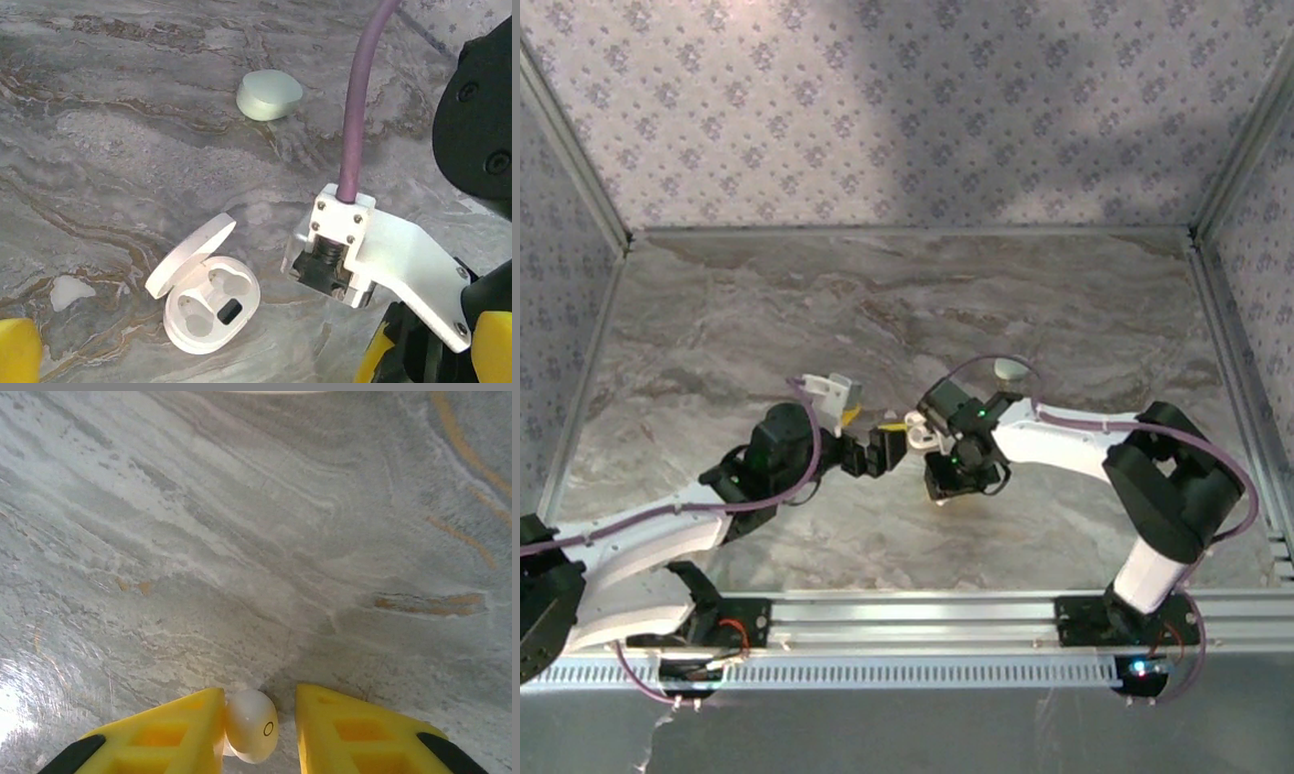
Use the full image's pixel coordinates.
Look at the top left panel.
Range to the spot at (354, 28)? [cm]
55.4
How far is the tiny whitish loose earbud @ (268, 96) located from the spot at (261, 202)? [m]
0.094
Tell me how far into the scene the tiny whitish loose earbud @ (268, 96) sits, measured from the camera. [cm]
35.2
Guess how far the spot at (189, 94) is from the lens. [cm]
35.2
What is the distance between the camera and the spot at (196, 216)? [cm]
28.4
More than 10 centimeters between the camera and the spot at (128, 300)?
Yep
